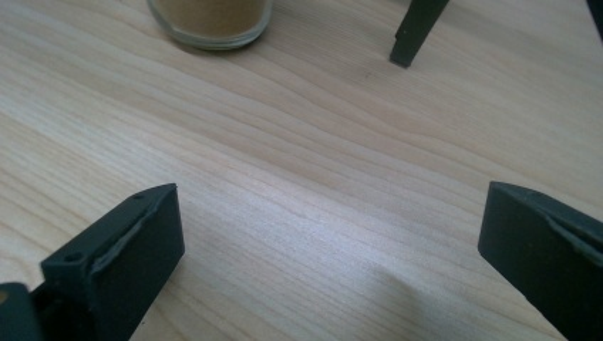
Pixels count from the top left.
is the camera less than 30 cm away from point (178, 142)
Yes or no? Yes.
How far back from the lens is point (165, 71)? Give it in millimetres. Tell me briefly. The distance from the camera to point (165, 71) is 170 mm.
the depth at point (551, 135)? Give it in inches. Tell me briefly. Point (551, 135) has a depth from the camera of 8.5 in.
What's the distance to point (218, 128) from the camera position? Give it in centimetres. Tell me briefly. The distance from the camera to point (218, 128) is 15.7 cm.
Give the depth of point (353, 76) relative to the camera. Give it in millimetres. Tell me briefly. The distance between the lens and point (353, 76) is 204 mm.
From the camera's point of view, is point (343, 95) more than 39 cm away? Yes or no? No.
